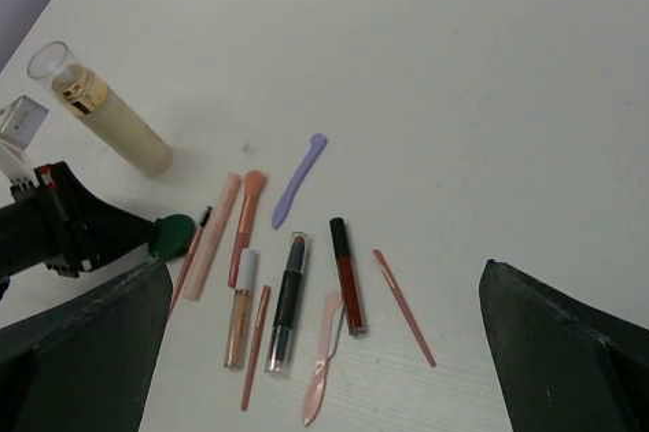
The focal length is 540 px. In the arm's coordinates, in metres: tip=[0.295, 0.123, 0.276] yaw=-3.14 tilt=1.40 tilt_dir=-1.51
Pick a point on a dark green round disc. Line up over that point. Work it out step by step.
Dark green round disc: pixel (169, 246)
Where the gripper would land: (452, 421)
Offset right in the picture ~ -0.249 m
Offset up in the picture ~ 0.167 m
Picture right, in the arm's axes = (cos(yaw), sin(yaw)) = (cos(-3.14), sin(-3.14)) = (-1.000, -0.002)
Picture up, in the arm's axes = (-sin(yaw), cos(yaw)) = (0.002, -1.000)
Move = offset right * picture right + offset up * picture up = -0.249 * (-1.000, -0.002) + 0.167 * (0.002, -1.000) = (0.249, -0.167) m
Target = tip + move = (0.295, 0.123) + (0.249, -0.167) = (0.544, -0.044) m
Length of the move = sqrt(0.249**2 + (-0.167)**2) = 0.300 m
Lined up to begin with (within 0.02 m)? 0.300 >= 0.02, so no
